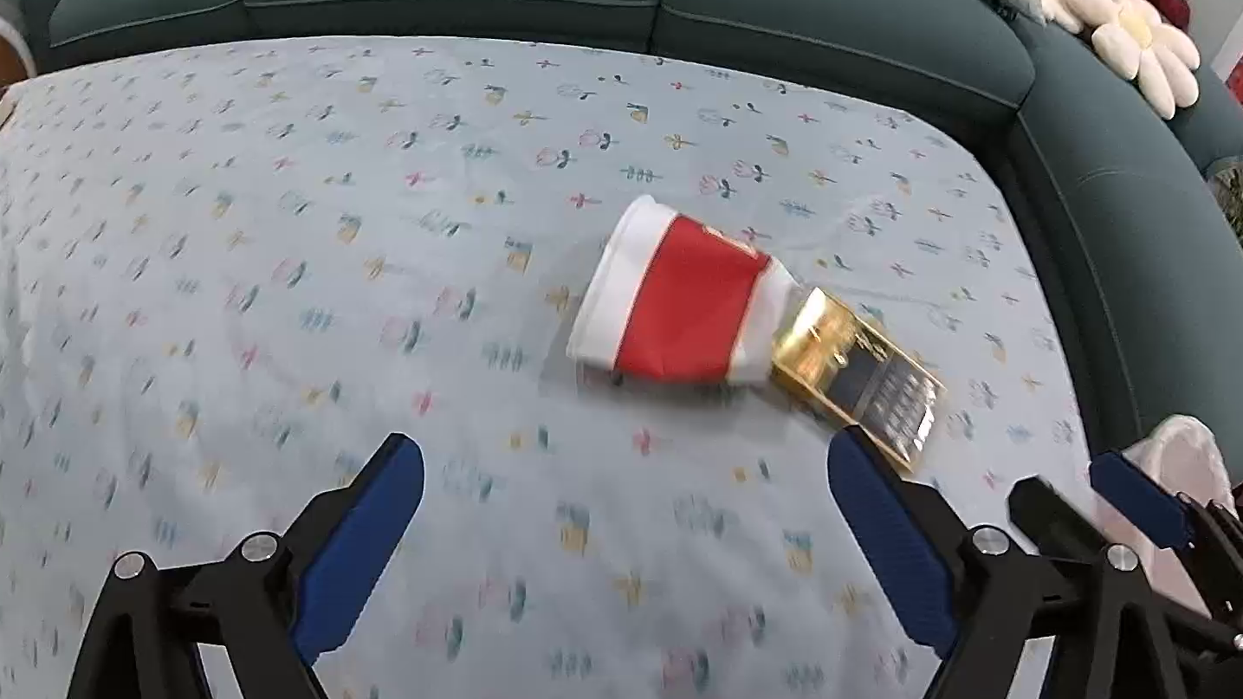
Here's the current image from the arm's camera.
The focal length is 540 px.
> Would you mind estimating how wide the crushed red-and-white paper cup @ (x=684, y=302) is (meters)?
Around 0.079 meters across.
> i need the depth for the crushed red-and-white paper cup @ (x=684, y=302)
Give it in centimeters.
Around 22.0 centimeters.
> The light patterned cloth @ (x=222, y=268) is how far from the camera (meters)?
It's about 0.232 meters away.
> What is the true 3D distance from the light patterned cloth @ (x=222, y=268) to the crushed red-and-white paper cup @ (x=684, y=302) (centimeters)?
About 24.5 centimeters.
